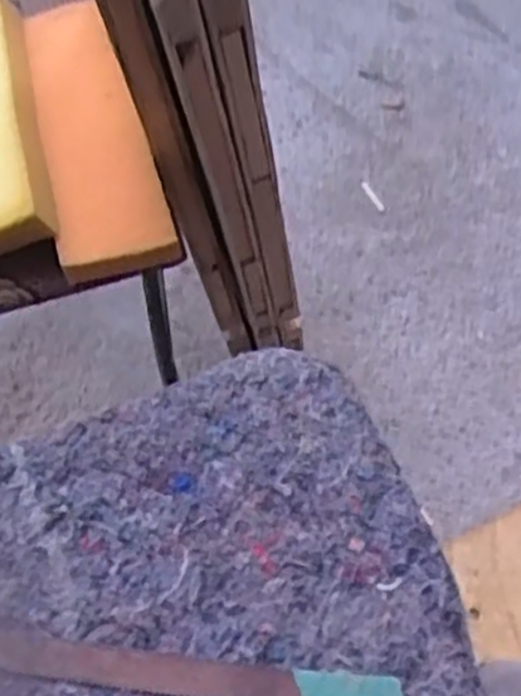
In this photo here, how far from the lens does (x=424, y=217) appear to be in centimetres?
145.9

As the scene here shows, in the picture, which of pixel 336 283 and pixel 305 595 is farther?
pixel 336 283

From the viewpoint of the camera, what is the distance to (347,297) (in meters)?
1.359

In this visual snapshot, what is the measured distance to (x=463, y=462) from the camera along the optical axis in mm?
1208

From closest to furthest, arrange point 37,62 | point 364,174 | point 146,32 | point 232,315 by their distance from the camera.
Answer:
point 146,32 → point 37,62 → point 232,315 → point 364,174

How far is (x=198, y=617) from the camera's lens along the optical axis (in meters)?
0.441

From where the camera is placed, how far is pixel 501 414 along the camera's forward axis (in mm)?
1255

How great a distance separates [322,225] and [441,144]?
0.281 meters

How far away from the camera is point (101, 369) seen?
4.023 ft

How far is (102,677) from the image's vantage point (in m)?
0.423

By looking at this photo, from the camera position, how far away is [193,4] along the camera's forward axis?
0.653m

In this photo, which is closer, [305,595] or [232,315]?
[305,595]

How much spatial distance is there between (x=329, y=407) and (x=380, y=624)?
129 mm

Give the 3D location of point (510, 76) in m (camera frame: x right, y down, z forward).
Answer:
(0.461, -0.500, 1.670)

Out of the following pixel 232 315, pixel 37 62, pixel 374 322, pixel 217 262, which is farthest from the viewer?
pixel 374 322

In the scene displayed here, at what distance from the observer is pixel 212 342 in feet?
4.124

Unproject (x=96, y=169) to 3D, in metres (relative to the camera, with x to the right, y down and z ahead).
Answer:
(-0.149, -0.161, 0.796)

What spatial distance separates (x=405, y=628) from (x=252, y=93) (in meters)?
0.490

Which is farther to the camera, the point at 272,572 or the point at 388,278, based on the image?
the point at 388,278

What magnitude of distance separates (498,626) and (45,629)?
0.810m

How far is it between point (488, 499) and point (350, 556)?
30.61 inches

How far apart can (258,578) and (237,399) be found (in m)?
0.107

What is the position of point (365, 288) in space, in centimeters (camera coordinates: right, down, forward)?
(16.4, -9.1, 137.3)
